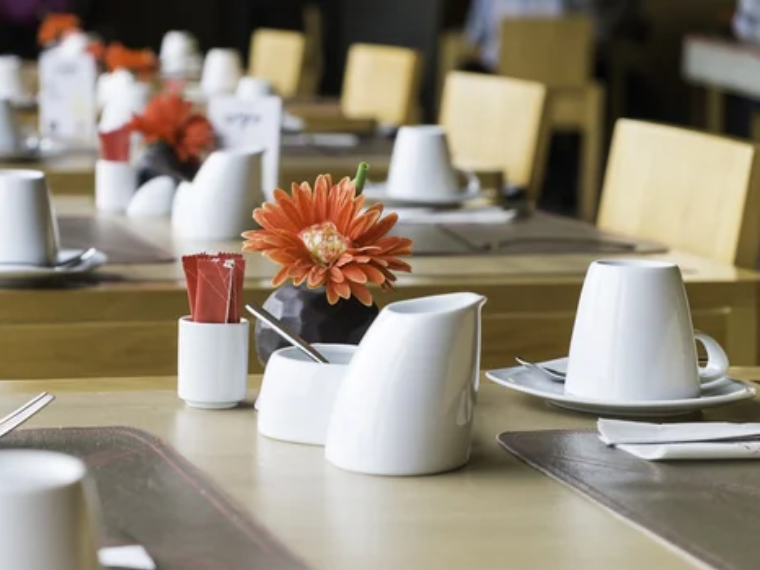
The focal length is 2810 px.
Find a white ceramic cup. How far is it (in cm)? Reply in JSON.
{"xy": [638, 337], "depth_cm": 166.6}
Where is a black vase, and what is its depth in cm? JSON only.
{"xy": [312, 319], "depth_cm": 172.1}
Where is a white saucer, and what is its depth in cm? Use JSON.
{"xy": [617, 409], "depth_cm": 167.5}
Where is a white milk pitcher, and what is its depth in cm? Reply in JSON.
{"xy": [410, 389], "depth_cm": 152.9}
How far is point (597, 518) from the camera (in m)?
1.462
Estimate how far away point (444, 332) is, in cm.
152.6
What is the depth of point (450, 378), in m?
1.538
